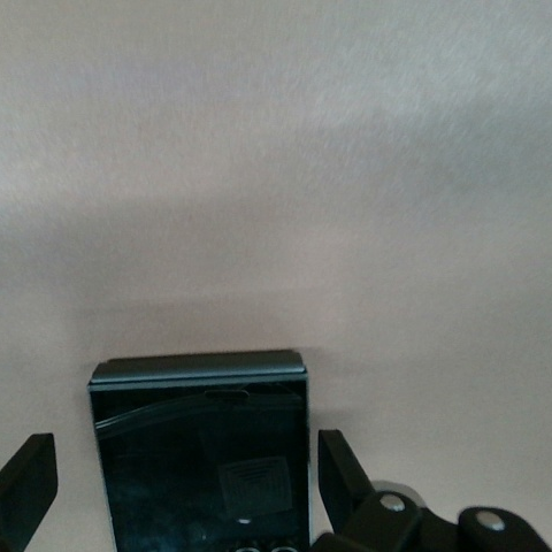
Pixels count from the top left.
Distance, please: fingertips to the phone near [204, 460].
Around 1.4 cm to the phone near [204, 460].
